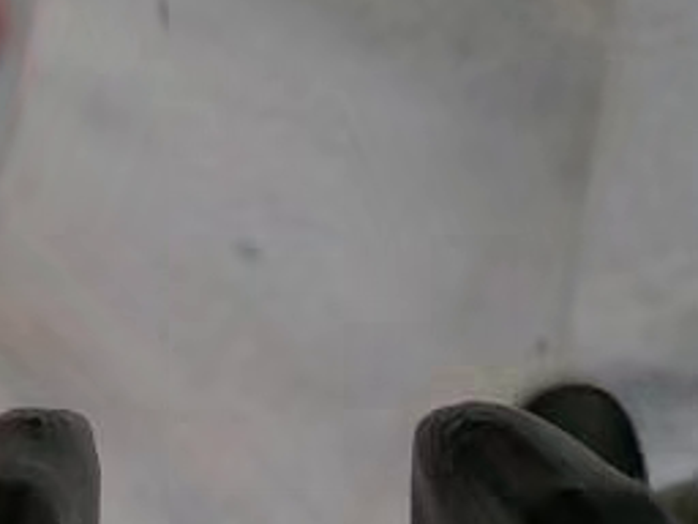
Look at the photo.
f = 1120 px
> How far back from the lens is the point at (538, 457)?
Roughly 8.5 cm
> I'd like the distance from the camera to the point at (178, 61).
Roughly 65.6 cm
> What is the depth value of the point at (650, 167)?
Roughly 63.4 cm
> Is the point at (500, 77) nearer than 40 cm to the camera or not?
No
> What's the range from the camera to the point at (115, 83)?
Roughly 65.8 cm
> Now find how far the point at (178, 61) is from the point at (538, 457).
Roughly 59.8 cm
